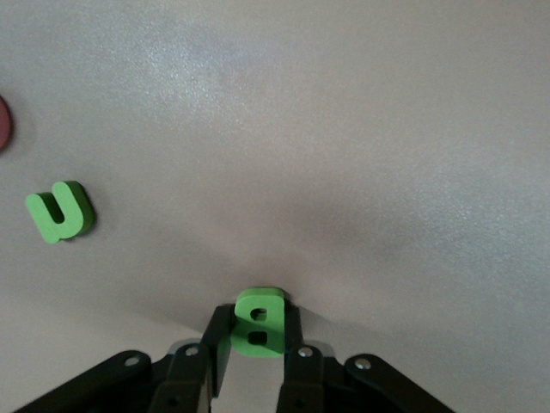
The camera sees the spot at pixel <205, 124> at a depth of 15 cm.
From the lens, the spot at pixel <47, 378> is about 17 cm away.
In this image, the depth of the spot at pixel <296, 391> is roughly 9 cm.
